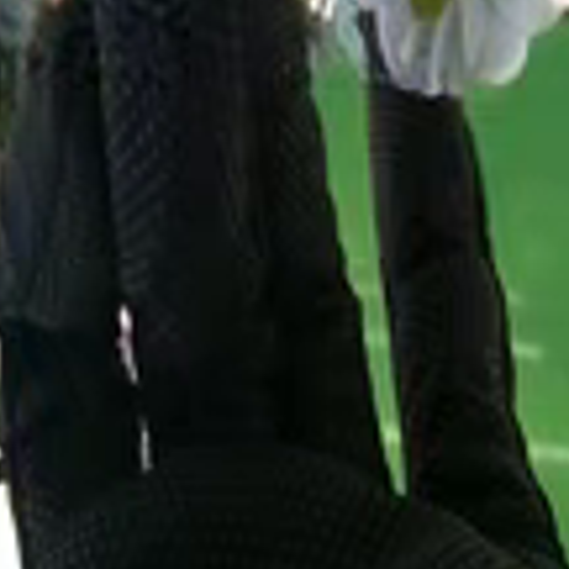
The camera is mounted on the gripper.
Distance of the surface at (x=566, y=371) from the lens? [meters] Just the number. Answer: 1.23
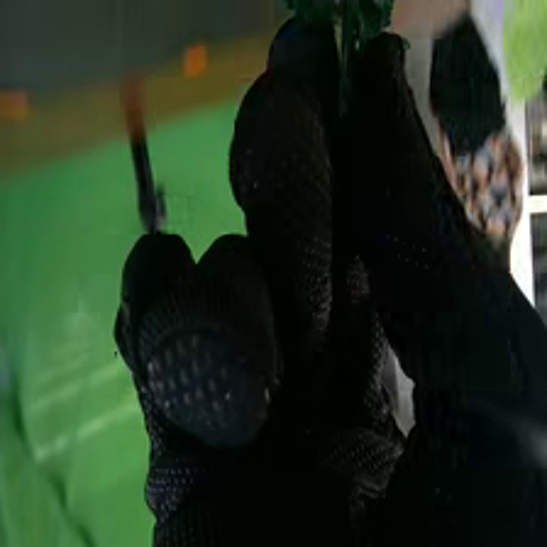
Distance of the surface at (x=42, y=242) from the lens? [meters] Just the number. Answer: 1.10
